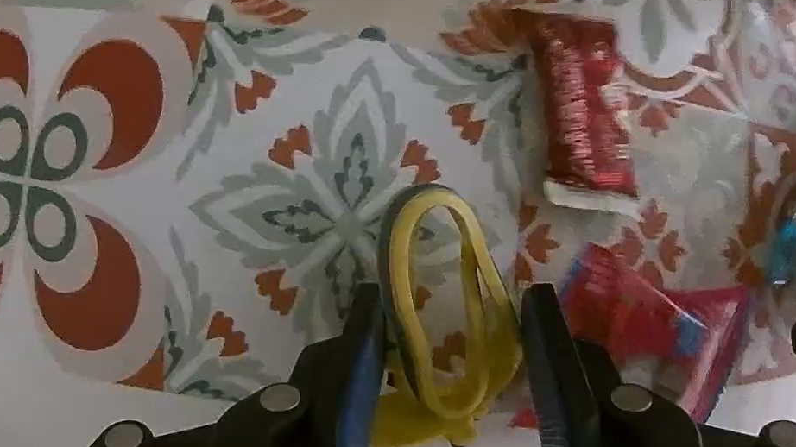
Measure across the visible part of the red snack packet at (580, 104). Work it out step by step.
Actual size ≈ 5.6 cm
Edge pixels: (566, 14), (597, 209)
Apparent size = sqrt((597 - 566)^2 + (209 - 14)^2) = 197 px
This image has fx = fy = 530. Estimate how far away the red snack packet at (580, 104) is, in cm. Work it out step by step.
Distance = focal length * actual size / apparent size = 530 * 5.6 / 197 = 15.1 cm
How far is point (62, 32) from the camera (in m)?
0.117
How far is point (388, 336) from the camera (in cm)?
11.2
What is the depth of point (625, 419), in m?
0.073
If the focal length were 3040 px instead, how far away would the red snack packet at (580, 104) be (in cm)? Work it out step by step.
Distance = focal length * actual size / apparent size = 3040 * 5.6 / 197 = 86.4 cm
